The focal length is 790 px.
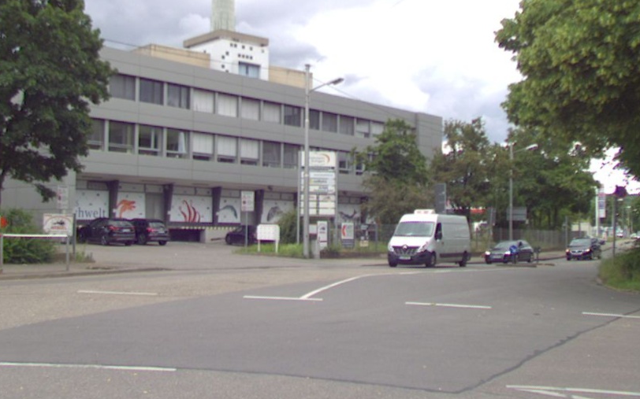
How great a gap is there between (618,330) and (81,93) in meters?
18.2

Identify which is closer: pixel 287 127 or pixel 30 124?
pixel 30 124

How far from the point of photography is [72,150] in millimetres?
25422

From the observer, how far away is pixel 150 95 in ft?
192

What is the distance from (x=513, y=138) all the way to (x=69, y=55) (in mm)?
59946

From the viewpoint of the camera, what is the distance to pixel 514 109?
26.7 m

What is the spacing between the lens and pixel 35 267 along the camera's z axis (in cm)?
2370

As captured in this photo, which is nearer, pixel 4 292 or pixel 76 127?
pixel 4 292

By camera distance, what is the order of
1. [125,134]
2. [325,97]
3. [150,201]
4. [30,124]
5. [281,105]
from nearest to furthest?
[30,124]
[125,134]
[150,201]
[281,105]
[325,97]

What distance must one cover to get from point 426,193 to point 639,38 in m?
33.7

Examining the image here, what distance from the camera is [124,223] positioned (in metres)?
46.8

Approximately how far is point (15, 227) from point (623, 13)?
1783 cm

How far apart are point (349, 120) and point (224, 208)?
15587 millimetres

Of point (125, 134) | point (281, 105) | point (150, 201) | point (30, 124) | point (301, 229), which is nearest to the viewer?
point (30, 124)

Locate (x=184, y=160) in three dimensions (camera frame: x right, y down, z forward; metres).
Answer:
(-9.86, -2.80, 56.04)

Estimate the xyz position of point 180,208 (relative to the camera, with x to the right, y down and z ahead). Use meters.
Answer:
(-10.64, 0.69, 58.65)

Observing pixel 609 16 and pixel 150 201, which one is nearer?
pixel 609 16

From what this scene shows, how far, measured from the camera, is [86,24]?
980 inches

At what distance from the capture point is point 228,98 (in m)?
59.1

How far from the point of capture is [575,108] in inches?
753

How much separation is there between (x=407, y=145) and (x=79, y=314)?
4108cm

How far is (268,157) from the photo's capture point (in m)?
68.0

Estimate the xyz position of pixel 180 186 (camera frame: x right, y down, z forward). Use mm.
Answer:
(-10461, -927, 57911)
